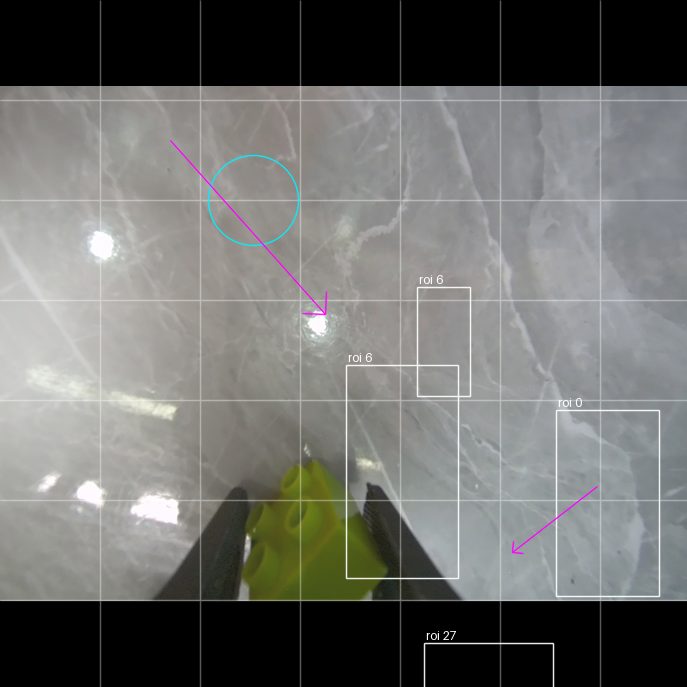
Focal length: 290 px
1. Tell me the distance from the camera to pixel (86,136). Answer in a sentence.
Pixel (86,136) sits about 0.07 meters away.
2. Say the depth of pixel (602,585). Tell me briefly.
Depth: 0.15 meters.
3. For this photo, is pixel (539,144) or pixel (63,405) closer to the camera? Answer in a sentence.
Pixel (63,405) is in front.
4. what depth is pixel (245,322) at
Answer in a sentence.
It's about 0.09 meters away.
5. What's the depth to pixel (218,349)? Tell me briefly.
Roughly 0.09 meters from the viewpoint.
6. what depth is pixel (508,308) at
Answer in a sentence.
I'd say 0.12 meters.
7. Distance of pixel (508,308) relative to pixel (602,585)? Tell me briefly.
Just about 0.13 meters.
